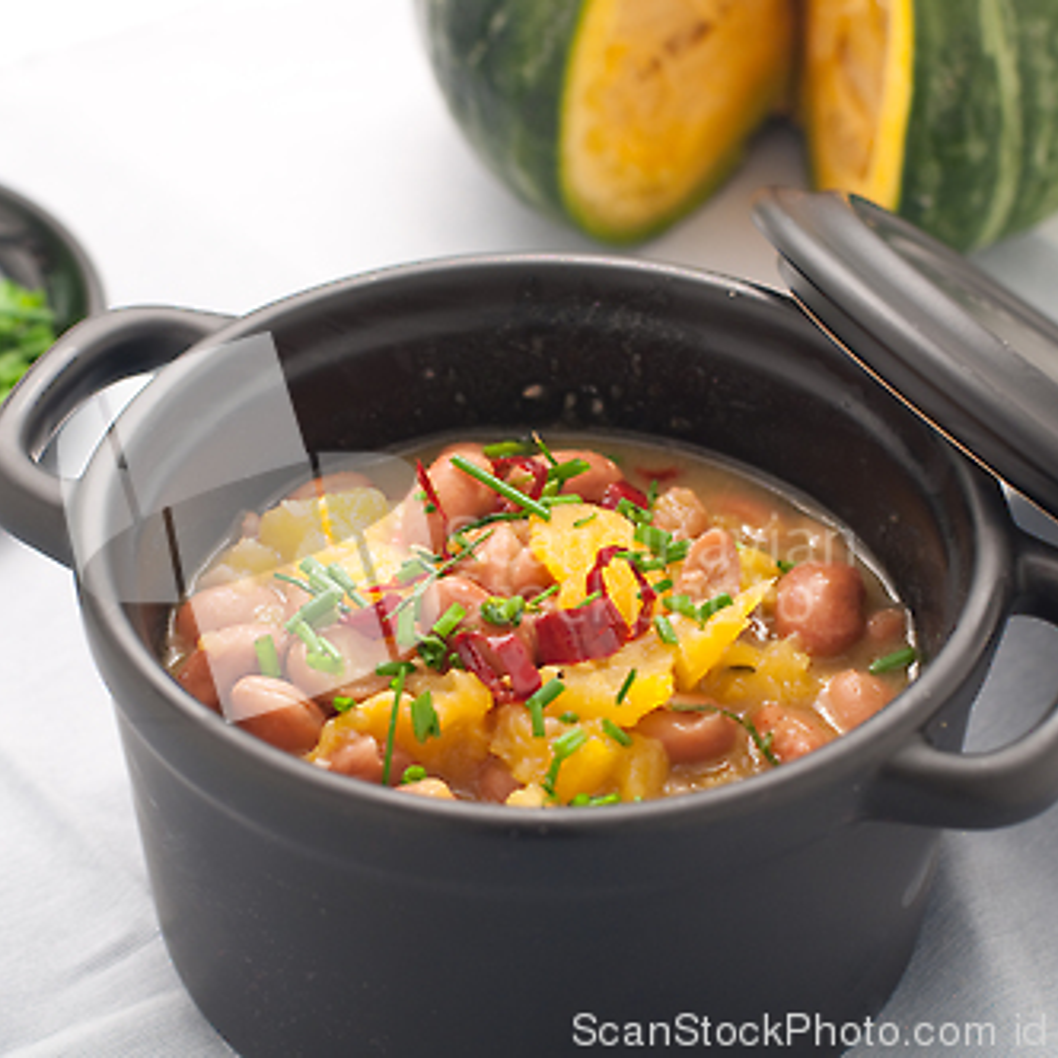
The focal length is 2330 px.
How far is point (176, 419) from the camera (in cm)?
33.3
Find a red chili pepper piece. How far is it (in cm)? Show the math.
Location: (591, 619)
Edge pixels: (543, 661), (642, 578)
Span in pixels = √((642 − 543)² + (661 − 578)²) = 129 px
True span ≈ 1.8 cm
Distance = focal length × true span ÷ span in pixels = 2330 × 1.8 ÷ 129 = 32.5 cm
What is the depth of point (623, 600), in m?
0.324
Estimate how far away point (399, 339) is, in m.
0.359
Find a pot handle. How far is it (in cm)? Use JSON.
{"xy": [1050, 737], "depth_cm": 27.4}
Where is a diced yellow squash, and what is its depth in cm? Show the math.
Location: (434, 750)
Edge pixels: (323, 731), (489, 712)
Span in pixels = √((489 − 323)² + (731 − 712)²) = 167 px
True span ≈ 2.2 cm
Distance = focal length × true span ÷ span in pixels = 2330 × 2.2 ÷ 167 = 30.7 cm
